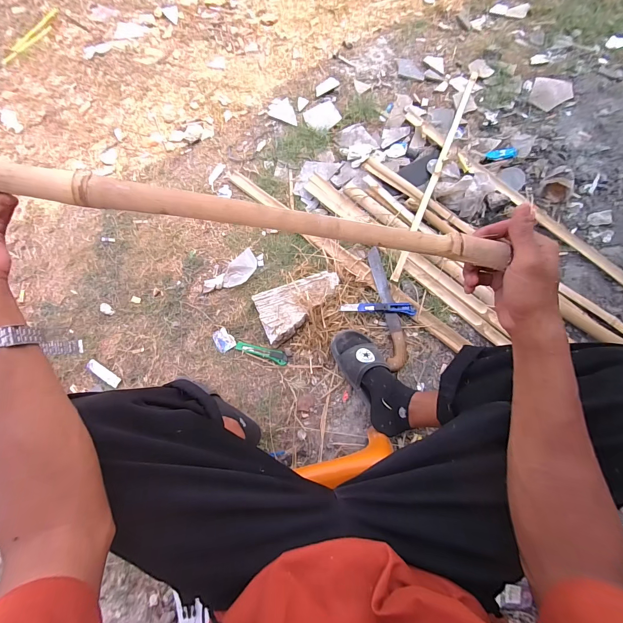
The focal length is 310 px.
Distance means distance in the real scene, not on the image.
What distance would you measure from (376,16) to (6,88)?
4.610 feet

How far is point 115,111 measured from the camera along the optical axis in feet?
3.487

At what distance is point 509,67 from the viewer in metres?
1.040

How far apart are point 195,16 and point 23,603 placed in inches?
66.53

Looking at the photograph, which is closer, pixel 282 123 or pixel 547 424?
pixel 547 424

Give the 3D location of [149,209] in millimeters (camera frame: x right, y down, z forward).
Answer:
(-157, -98, 287)

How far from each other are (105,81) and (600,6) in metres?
1.787

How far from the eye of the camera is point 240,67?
109.9 cm

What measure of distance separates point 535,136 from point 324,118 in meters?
0.638

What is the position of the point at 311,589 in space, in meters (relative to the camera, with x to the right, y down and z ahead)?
(-0.002, 0.288, 0.327)

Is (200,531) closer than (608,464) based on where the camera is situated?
No

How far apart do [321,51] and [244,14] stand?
0.378 meters

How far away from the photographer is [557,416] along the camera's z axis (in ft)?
0.982

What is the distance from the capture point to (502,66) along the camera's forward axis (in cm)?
104.1

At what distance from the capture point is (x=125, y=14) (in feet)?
3.872

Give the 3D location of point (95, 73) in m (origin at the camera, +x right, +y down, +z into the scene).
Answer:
(-0.815, -0.895, 1.102)

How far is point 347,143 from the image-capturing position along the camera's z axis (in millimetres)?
991

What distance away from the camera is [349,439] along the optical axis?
736mm

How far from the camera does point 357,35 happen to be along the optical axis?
111.4cm

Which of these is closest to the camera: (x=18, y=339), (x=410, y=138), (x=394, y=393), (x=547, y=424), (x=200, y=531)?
(x=18, y=339)

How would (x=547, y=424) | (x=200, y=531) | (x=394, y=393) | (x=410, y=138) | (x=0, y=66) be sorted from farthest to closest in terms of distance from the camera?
1. (x=0, y=66)
2. (x=410, y=138)
3. (x=394, y=393)
4. (x=200, y=531)
5. (x=547, y=424)

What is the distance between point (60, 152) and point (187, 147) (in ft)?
1.480

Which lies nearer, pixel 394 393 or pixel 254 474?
pixel 254 474
